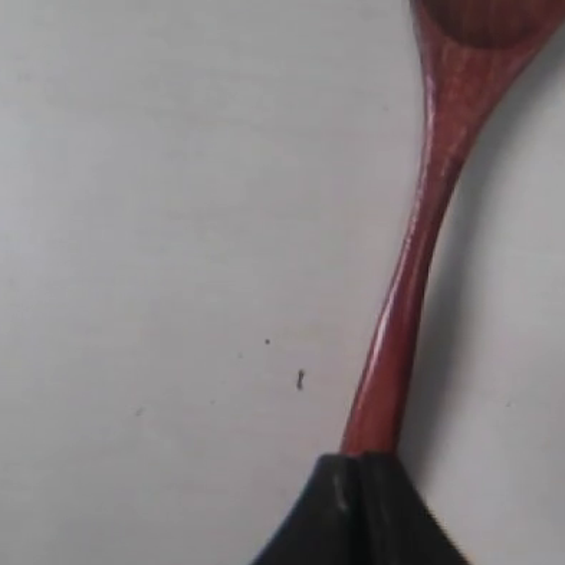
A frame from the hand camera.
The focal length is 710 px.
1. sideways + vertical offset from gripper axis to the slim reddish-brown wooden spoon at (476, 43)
right by 1.0 in and up by 2.9 in
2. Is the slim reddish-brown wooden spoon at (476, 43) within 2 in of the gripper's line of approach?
nope
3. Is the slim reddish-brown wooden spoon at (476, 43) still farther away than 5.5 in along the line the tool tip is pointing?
nope
